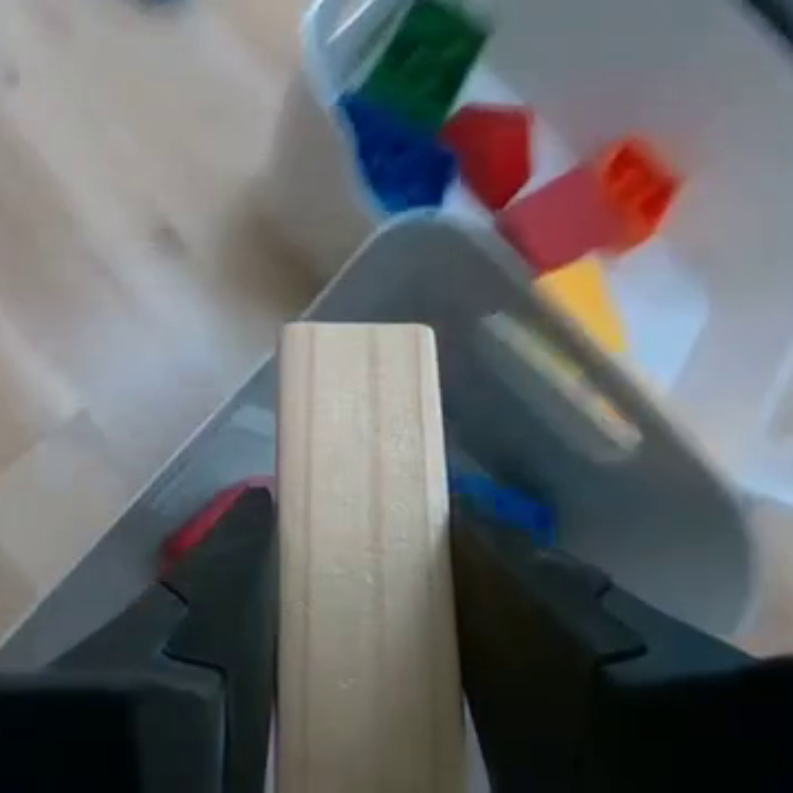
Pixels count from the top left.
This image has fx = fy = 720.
For a 5 centimetres opening, is the red plastic block located at (487, 128) narrow enough? Reply YES or NO. YES
What's the camera depth reading for the red plastic block located at (487, 128)? Roughly is fine. Spell it out. twenty-six centimetres
